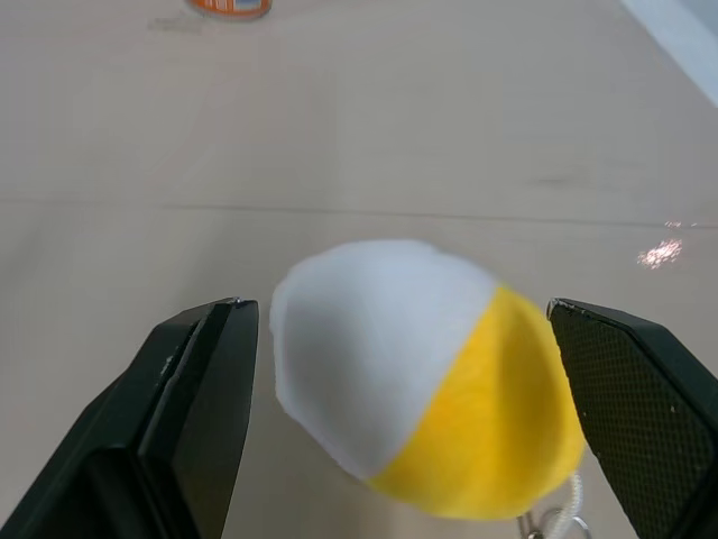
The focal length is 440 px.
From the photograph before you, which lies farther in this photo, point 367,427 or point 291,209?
point 291,209

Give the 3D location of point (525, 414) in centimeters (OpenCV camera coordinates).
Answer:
(3.8, 3.2, 9.6)

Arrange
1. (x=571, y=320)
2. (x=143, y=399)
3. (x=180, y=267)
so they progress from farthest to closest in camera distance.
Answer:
(x=180, y=267)
(x=571, y=320)
(x=143, y=399)

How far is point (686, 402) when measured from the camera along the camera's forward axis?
0.061 meters

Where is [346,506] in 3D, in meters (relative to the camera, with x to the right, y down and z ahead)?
(-0.002, 0.058, 0.107)

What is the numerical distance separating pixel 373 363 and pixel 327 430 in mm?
22

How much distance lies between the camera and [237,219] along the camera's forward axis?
173 millimetres

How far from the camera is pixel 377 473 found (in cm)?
10.3

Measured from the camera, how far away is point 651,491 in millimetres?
67

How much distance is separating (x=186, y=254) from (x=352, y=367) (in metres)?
0.086

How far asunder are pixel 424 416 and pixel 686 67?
0.377 meters

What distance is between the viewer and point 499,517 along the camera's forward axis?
102 mm

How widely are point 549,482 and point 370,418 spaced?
0.041 m

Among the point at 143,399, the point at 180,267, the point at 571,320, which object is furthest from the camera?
the point at 180,267

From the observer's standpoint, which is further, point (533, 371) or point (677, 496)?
point (533, 371)

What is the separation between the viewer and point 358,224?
182 mm

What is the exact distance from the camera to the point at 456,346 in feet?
0.326

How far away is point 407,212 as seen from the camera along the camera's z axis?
0.625 feet

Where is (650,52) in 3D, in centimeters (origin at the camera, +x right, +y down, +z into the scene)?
(22.6, -16.5, 33.1)

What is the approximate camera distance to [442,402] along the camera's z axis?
0.314 ft

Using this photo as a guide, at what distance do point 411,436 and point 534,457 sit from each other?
0.089ft

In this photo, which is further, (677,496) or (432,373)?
(432,373)

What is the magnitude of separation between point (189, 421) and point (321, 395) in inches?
2.17
